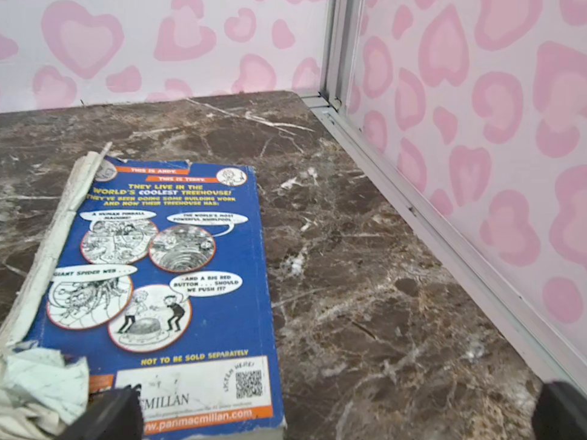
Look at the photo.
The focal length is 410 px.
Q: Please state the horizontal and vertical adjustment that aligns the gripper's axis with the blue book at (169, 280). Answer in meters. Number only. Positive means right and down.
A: [-0.091, 0.060]
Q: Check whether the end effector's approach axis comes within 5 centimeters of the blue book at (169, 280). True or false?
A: false
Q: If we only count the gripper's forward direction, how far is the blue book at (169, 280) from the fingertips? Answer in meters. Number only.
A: 0.117
